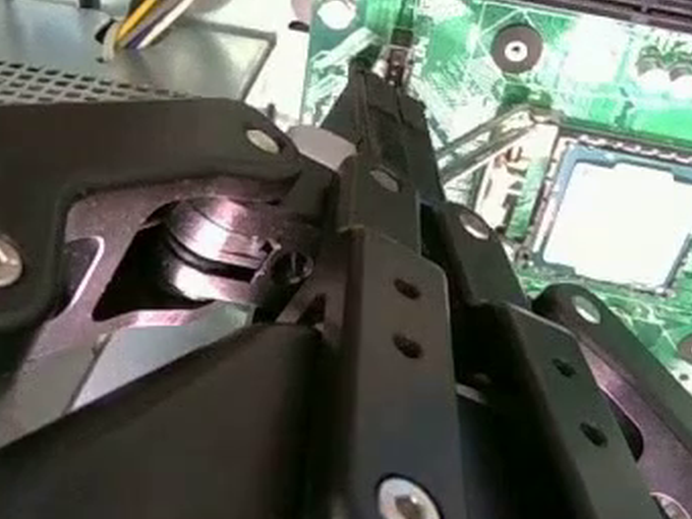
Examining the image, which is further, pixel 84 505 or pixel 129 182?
pixel 129 182

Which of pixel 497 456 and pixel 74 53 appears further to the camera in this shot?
pixel 74 53

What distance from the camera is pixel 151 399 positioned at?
0.07 metres

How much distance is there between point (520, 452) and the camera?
3.66 inches

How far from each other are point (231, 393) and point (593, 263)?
0.16m

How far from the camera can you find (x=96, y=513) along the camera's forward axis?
6.0 centimetres

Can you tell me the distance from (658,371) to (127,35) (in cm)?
13.8

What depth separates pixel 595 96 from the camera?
198mm

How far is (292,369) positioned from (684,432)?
0.06m

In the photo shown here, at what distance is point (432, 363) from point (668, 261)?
14.7 cm

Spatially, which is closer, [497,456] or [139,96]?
[497,456]

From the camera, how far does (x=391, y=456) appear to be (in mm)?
72

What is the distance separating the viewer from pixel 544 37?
0.629ft

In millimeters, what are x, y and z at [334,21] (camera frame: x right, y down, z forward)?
(-3, -57, 193)

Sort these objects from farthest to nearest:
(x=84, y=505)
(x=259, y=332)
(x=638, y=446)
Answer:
(x=638, y=446)
(x=259, y=332)
(x=84, y=505)

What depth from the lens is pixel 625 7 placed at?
0.592 ft

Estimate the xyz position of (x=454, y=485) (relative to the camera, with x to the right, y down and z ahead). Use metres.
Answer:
(0.010, 0.021, 0.074)

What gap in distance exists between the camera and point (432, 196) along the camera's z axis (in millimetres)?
143

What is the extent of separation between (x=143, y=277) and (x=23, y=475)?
0.189 feet

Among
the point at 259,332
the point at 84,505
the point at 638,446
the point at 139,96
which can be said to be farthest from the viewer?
the point at 139,96

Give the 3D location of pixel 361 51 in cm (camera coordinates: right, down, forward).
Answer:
(0.4, -5.1, 19.8)

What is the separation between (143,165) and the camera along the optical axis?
0.10 metres
